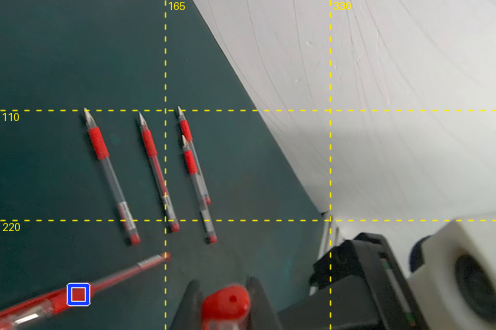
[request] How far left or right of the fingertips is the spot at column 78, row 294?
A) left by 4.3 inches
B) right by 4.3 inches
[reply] A) left by 4.3 inches
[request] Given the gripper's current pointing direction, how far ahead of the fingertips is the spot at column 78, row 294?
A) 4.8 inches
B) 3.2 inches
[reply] B) 3.2 inches
